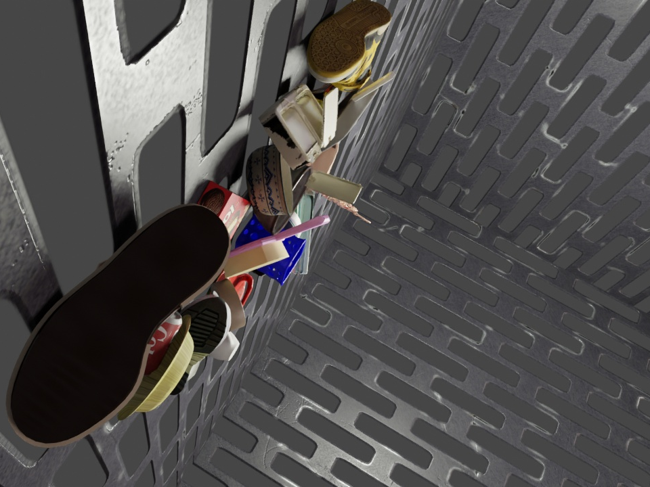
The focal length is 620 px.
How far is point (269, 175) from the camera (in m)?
0.93
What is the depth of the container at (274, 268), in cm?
121.3
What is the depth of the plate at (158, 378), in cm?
94.5
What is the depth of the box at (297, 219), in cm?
138.4
